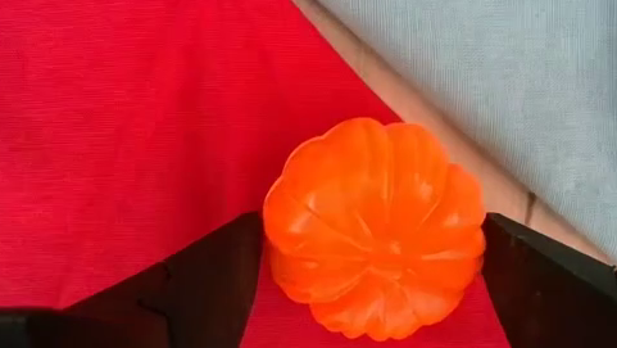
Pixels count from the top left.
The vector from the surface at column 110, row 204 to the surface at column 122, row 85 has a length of 3 centimetres.
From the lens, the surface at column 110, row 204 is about 11 centimetres away.
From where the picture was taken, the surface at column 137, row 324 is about 6 centimetres away.
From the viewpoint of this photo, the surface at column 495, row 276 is 9 centimetres away.
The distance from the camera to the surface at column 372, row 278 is 9 centimetres.
